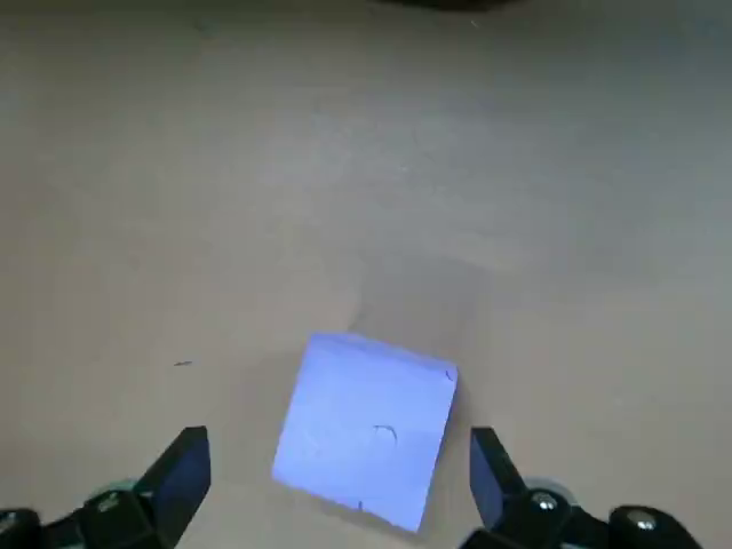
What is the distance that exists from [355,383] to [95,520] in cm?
10.1

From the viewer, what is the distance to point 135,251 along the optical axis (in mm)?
267

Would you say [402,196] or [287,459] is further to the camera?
[402,196]

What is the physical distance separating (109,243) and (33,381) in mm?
96

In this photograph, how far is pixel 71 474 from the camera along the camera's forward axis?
25.6 cm

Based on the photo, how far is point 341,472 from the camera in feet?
0.562

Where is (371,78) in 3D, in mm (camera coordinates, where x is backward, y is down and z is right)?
(-255, -115, 2)

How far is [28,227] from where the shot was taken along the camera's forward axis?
0.926 ft

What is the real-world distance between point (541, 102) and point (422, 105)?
0.064 meters

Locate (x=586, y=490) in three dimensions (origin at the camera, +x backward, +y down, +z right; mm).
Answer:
(-210, 102, 105)

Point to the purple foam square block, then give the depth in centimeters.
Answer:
(368,427), 17.2 centimeters

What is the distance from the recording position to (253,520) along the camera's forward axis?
0.235 m

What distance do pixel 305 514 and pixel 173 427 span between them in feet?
0.292

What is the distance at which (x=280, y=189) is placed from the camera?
256 mm

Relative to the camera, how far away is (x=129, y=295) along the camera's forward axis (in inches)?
10.38

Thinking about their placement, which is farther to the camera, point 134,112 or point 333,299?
point 134,112

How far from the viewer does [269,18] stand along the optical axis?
0.271 m

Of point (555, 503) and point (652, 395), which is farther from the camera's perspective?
point (652, 395)
